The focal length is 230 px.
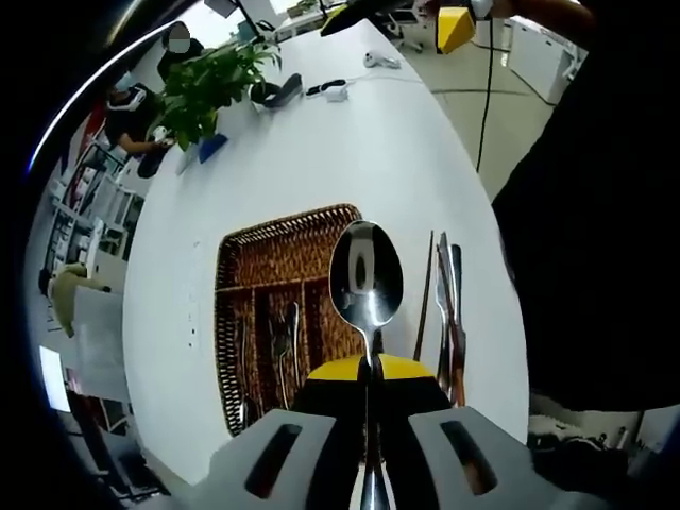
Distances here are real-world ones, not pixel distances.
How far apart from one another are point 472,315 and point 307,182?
0.350 metres

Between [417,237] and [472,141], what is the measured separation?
4.369ft

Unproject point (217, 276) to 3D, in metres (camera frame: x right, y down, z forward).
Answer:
(-0.240, 0.024, 0.316)

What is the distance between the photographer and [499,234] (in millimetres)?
291

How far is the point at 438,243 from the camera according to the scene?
30.6cm

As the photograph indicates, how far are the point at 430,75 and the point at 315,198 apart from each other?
2116mm

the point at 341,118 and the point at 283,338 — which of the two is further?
the point at 341,118

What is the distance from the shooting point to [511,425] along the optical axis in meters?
0.200

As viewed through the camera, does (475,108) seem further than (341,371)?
Yes

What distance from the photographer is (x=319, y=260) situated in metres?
0.331

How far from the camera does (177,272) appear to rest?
41.2 centimetres

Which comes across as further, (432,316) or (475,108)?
(475,108)

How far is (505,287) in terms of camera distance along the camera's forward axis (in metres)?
0.268

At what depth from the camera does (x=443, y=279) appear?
289mm

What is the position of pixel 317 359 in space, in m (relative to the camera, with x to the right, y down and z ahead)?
(-0.061, 0.130, 0.277)

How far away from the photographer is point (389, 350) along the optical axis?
27.5 centimetres

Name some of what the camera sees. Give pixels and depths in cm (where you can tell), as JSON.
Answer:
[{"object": "wicker cutlery tray", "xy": [255, 278]}, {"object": "white bench", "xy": [351, 149], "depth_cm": 39.4}]

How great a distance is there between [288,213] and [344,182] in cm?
11.2
